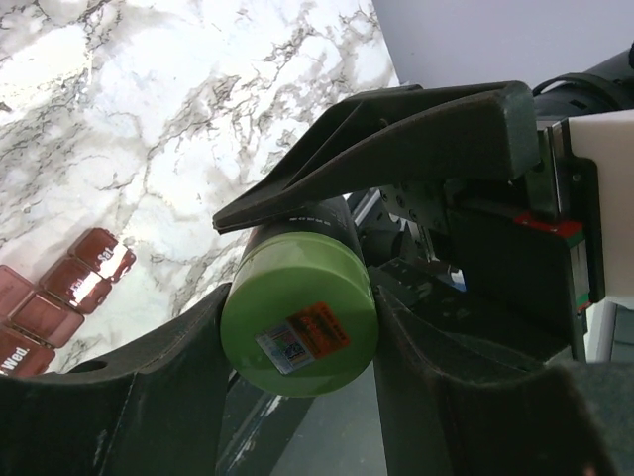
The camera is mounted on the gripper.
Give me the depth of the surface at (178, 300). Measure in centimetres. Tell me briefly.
From where the picture was taken, the surface at (178, 300) is about 36.0 centimeters away.
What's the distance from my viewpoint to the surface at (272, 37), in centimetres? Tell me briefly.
Relative to the camera, the surface at (272, 37) sits at a depth of 43.1 centimeters.
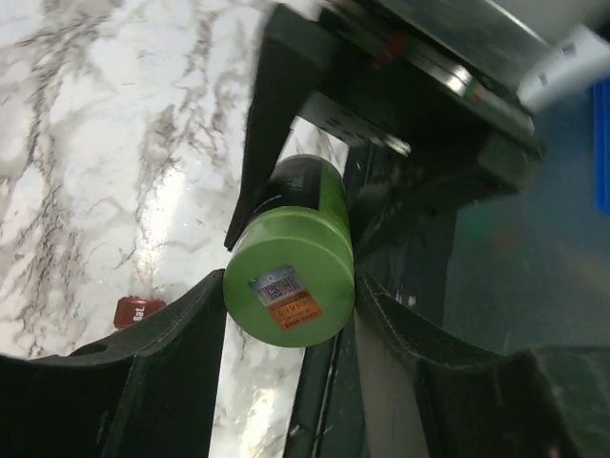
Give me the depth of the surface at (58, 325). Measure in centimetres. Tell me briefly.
From where the picture was taken, the surface at (58, 325) is about 31.8 centimeters away.
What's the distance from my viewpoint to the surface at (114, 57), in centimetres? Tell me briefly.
Relative to the camera, the surface at (114, 57) sits at a depth of 39.7 centimeters.
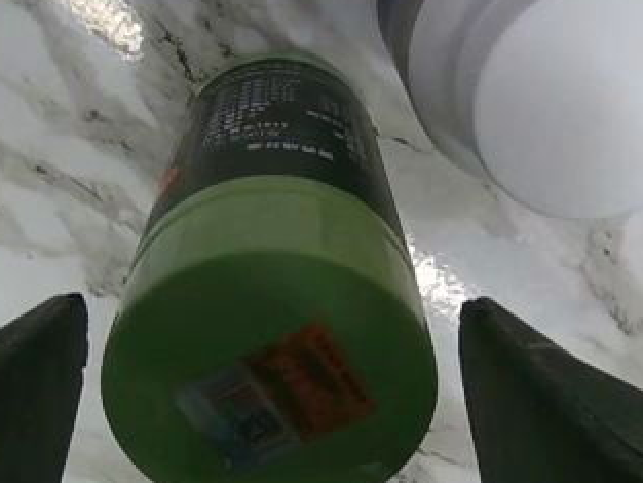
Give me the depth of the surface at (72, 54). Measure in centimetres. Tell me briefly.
From where the picture was taken, the surface at (72, 54) is about 19.9 centimeters away.
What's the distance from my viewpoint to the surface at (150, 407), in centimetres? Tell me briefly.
Relative to the camera, the surface at (150, 407) sits at a depth of 11.7 centimeters.
